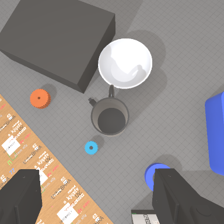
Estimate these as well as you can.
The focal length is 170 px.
Q: From the camera, how far is the bin near (221, 133)?
A: 1211 mm
B: 331 mm
C: 2315 mm
D: 633 mm
A: B
Q: From the camera, how far is the gear near (89, 149)?
A: 370 mm
B: 216 mm
C: 127 mm
D: 74 mm
A: A
Q: From the camera, how far is the bowl near (125, 63)?
A: 752 mm
B: 1368 mm
C: 413 mm
A: C
Q: From the camera, how far is the mug near (110, 115)?
A: 272 mm
B: 564 mm
C: 813 mm
D: 392 mm
A: D
Q: From the camera, how far is the box near (57, 39)?
A: 773 mm
B: 166 mm
C: 77 mm
D: 358 mm
A: D
